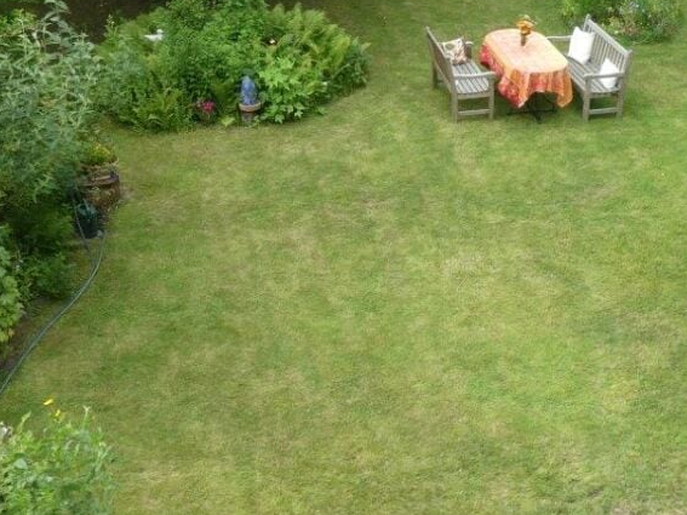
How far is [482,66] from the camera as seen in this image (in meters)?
11.8

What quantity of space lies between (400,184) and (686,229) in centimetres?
268

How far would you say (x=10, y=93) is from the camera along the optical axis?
8.31m

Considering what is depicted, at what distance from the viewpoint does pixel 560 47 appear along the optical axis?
12.8 m

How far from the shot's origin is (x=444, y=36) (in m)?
13.4

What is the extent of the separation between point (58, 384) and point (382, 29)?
23.4 ft

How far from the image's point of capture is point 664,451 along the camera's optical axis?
6929 mm

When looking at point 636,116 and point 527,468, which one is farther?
point 636,116

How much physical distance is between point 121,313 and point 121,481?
198 centimetres

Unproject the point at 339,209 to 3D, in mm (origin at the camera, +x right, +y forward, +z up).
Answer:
(-25, 10068, 439)

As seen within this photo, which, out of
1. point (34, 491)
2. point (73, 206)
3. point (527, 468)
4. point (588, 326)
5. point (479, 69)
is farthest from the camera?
point (479, 69)

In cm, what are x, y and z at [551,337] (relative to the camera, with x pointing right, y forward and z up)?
(154, 813, -60)

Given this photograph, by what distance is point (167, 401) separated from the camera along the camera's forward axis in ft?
25.7

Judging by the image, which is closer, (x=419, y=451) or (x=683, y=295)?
(x=419, y=451)

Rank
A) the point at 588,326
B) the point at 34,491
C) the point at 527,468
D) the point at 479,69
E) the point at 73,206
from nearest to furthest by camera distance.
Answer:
the point at 34,491 → the point at 527,468 → the point at 588,326 → the point at 73,206 → the point at 479,69

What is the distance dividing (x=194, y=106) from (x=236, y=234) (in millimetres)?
2381

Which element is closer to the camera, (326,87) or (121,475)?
(121,475)

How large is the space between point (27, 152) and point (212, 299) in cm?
176

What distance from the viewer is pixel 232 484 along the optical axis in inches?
277

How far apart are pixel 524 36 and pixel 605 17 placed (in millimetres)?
2425

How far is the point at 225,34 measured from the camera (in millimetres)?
12019

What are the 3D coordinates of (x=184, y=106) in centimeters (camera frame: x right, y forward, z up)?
(-161, 1159, 156)

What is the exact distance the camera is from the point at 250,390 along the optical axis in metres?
7.88
